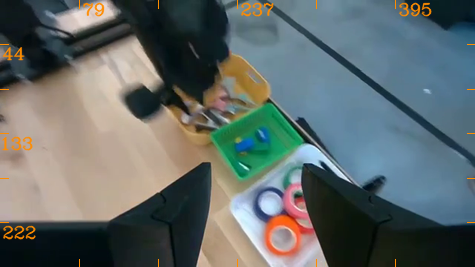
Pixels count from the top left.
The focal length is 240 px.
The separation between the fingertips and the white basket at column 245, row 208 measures 37.3 cm.
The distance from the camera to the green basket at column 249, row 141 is 48.9 cm.
